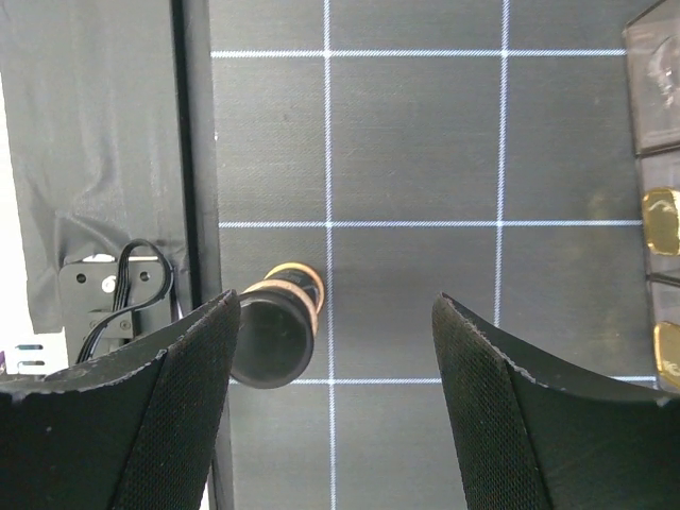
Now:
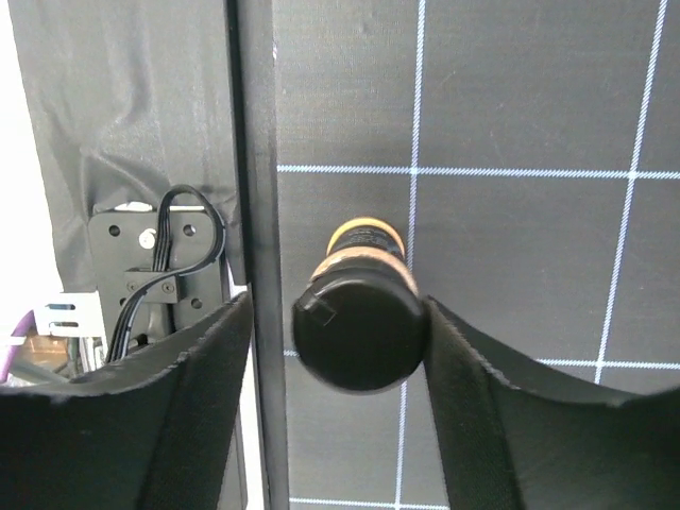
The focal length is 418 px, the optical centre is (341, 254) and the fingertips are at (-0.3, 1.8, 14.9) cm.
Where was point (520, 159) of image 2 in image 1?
[411, 214]
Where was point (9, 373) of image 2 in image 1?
out of view
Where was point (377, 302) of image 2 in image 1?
[274, 315]
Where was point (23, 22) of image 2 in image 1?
[16, 116]
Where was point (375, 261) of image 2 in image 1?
[280, 288]
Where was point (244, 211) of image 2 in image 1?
[193, 261]
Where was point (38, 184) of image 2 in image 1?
[18, 242]
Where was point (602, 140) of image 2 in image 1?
[473, 197]
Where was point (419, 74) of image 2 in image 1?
[328, 151]
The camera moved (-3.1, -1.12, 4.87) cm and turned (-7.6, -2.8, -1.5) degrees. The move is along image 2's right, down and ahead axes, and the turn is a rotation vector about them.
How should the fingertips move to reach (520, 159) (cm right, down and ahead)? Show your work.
Same point in image 1: (411, 214)
Lens distortion: small
Without the rotation = (411, 214) rotated by (7.6, 2.8, 1.5) degrees = (436, 159)
Parallax in x = 436 - 520 = -84 px
Pixels from centre = 436 - 341 = 95 px
Depth = (focal length * move right - pixels from centre * move ahead) / parallax = (418 * (-3.1) - 95 * 4.87) / (-84) = (-1295.8 - 462.65) / (-84) = -1758.45 / (-84) = 20.9 cm
Right of the camera = (x - centre x) * depth / focal length = (520 - 341) * 20.9 / 418 = 8.9 cm
Down from the camera = (y - centre y) * depth / focal length = (159 - 254) * 20.9 / 418 = -4.7 cm
From the fingertips = (right, down, depth) - fingertips = (8.9, -4.7, 20.9) - (-0.3, 1.8, 14.9) = (9.2, -6.5, 6.0) cm
Would closing now pinch that exact spot? no
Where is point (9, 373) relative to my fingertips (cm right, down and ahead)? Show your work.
Same point in image 1: out of view, so can't triangulate
Depth ≈ 24.9 cm
Right of the camera ≈ -20.1 cm
Down from the camera ≈ 7.2 cm
From the fingertips = (right, down, depth) - fingertips = (-20.1, 7.2, 24.9) - (-0.3, 1.8, 14.9) = (-19.8, 5.4, 10.0) cm
Would closing now pinch that exact spot? no
